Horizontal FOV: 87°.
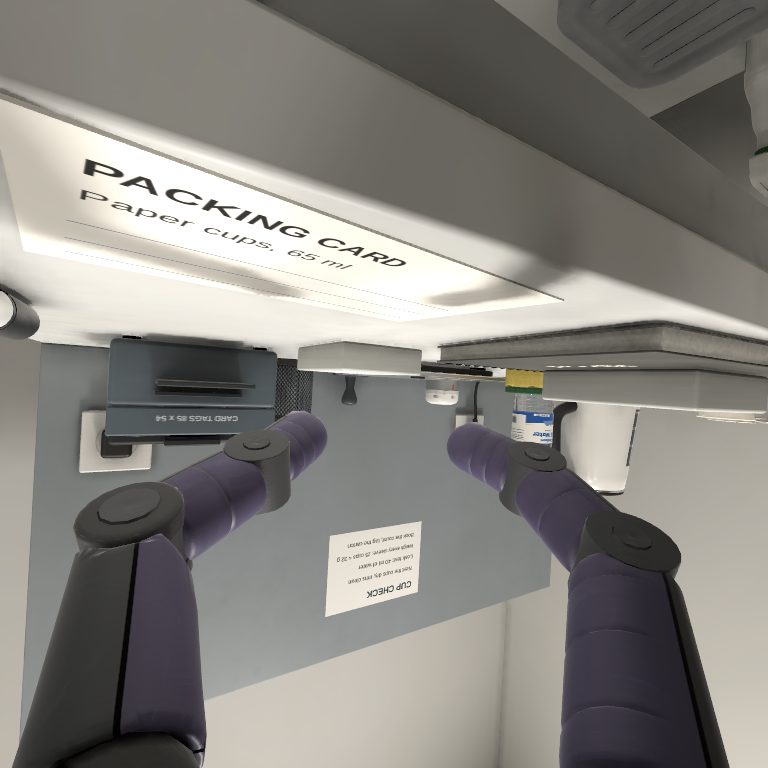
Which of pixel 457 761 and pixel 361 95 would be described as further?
pixel 457 761

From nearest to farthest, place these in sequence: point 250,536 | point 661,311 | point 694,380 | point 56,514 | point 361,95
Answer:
point 361,95 → point 661,311 → point 694,380 → point 56,514 → point 250,536

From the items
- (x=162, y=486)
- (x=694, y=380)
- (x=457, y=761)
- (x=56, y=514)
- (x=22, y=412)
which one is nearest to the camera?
(x=162, y=486)

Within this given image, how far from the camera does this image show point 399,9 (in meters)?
0.08

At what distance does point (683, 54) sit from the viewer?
0.59 metres

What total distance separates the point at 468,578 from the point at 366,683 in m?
0.48

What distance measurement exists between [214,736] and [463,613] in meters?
0.62

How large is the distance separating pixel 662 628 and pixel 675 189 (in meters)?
0.14

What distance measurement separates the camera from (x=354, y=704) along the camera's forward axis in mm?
1091

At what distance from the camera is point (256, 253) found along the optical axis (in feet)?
0.30

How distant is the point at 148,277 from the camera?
0.13m

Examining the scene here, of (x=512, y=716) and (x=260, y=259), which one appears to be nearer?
(x=260, y=259)

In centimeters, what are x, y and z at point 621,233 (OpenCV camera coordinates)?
(6.2, -3.9, 10.6)

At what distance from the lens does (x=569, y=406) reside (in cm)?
76.1

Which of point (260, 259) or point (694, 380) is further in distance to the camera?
point (694, 380)

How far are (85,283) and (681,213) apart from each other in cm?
20.7

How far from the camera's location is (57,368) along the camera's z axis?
53.3 centimetres

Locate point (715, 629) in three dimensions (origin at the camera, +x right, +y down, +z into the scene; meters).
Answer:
(0.736, 0.545, 0.894)

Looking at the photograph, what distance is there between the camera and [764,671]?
2.699 feet

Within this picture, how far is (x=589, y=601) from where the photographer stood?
7.1 cm

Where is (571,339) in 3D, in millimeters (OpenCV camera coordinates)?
(86, -20, 185)

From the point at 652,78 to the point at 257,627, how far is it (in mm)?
1096

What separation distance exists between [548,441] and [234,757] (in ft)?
3.35
